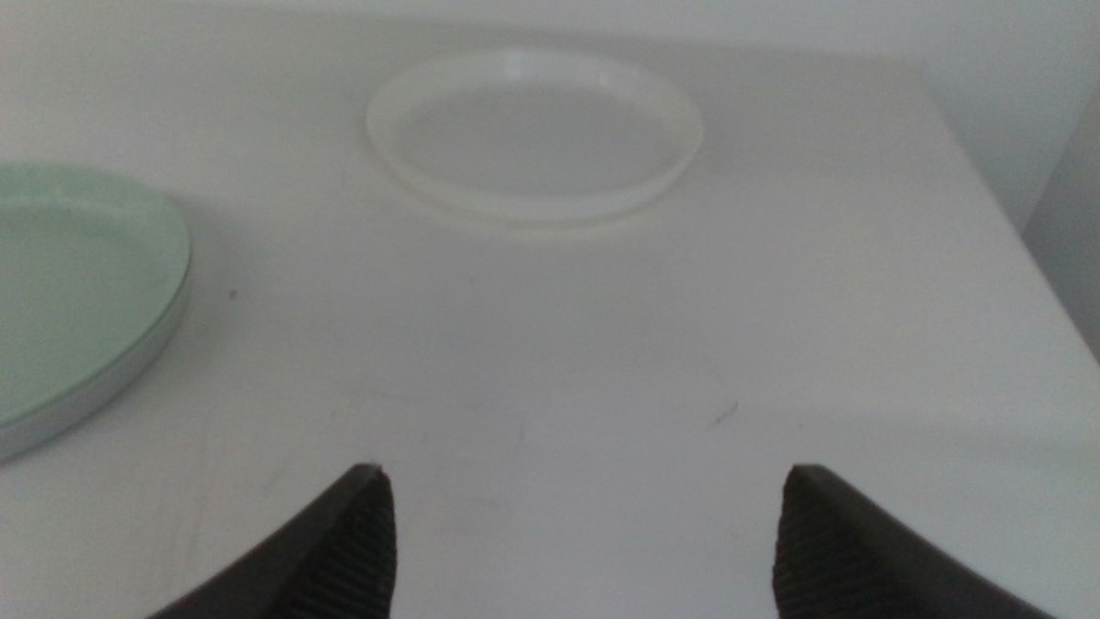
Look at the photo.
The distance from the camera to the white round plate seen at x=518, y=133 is 46.0 cm.
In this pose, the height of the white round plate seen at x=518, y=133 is 1.8 cm.
